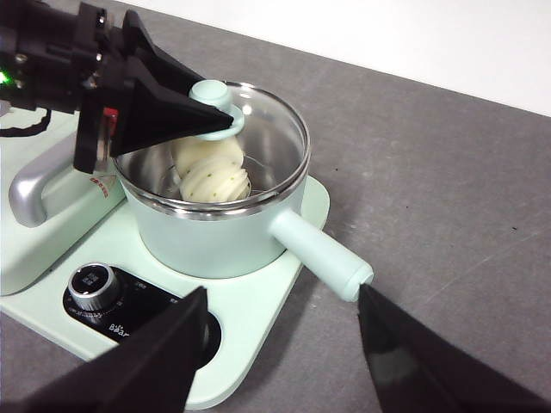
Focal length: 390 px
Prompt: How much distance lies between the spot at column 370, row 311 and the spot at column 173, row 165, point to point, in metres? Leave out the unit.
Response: 0.303

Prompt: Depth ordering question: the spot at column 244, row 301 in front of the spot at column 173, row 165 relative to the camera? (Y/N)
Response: Y.

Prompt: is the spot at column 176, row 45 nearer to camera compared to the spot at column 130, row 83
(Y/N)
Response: N.

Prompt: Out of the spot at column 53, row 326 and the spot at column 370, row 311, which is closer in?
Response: spot at column 370, row 311

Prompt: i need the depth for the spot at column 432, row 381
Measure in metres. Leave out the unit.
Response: 0.074

